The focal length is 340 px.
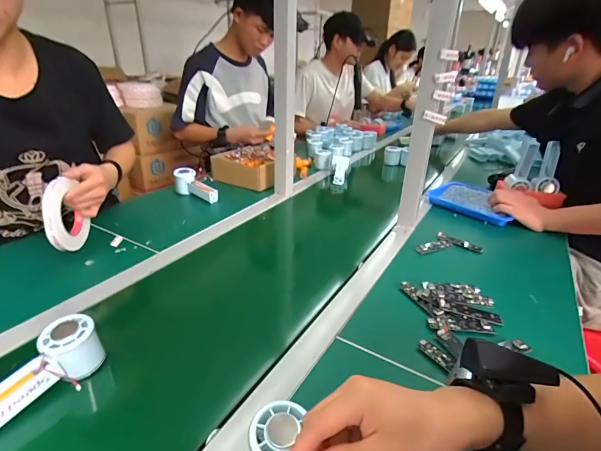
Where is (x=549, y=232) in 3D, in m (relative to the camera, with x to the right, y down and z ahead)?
(0.572, 0.016, 0.787)

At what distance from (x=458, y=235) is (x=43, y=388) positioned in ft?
2.510

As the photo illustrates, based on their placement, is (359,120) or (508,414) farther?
(359,120)

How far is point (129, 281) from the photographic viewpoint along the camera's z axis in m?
0.584

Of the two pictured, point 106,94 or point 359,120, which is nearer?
point 106,94

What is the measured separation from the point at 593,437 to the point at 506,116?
130.4 cm

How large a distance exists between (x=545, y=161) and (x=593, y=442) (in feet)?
2.762

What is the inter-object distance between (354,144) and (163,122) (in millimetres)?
805

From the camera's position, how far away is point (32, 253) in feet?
2.113

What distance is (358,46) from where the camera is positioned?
170.2 cm

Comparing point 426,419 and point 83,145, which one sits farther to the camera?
point 83,145

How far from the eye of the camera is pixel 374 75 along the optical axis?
2397mm

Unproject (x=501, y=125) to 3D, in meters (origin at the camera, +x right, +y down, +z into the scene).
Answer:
(0.817, -0.407, 1.390)

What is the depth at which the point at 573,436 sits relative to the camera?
307 millimetres

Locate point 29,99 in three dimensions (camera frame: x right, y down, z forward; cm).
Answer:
(-50.1, -23.3, 63.4)

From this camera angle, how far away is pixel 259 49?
1213 mm

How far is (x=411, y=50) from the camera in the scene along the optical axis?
2482mm

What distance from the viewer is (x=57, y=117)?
0.686m

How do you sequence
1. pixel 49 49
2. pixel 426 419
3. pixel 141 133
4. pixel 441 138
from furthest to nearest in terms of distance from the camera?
1. pixel 441 138
2. pixel 141 133
3. pixel 49 49
4. pixel 426 419

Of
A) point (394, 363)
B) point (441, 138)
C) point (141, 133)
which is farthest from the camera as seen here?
point (441, 138)

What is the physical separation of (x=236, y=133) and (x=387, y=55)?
5.191 ft

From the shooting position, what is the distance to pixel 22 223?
2.268ft
